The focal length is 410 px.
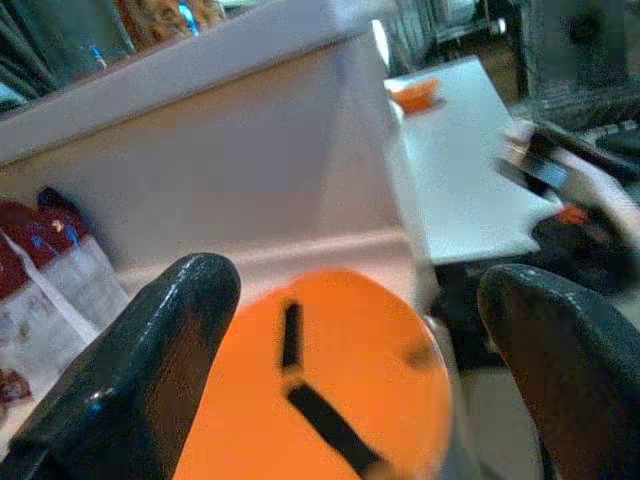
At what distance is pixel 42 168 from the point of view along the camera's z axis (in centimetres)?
43.4

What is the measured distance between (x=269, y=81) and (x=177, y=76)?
7.0 cm

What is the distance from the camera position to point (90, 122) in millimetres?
355

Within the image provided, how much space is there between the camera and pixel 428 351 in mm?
247

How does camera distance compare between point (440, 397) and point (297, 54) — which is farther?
point (297, 54)

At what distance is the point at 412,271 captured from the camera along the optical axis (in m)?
0.353

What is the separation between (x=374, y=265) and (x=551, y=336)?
29.9 centimetres

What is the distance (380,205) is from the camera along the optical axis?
35.9 cm

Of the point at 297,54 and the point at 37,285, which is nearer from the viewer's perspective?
the point at 297,54

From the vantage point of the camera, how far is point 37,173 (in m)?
0.439

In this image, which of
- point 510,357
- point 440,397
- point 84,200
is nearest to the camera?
point 510,357

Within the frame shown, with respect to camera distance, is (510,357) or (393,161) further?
(393,161)

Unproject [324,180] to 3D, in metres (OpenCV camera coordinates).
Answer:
(0.002, -0.052, 0.358)

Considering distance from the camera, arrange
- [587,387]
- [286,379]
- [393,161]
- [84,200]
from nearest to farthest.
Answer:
1. [587,387]
2. [286,379]
3. [393,161]
4. [84,200]

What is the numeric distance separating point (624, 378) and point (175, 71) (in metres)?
0.332

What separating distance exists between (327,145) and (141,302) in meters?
0.284

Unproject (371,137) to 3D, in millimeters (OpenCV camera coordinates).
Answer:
(40, -83, 332)

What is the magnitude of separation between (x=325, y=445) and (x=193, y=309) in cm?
18.0

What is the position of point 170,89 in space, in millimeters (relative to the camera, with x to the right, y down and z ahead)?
(-120, -118, 319)

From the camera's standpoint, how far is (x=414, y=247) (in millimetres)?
367

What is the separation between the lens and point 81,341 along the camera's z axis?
0.417 m

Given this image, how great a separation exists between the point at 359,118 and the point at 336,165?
45 mm

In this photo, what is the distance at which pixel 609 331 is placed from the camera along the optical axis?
0.065m
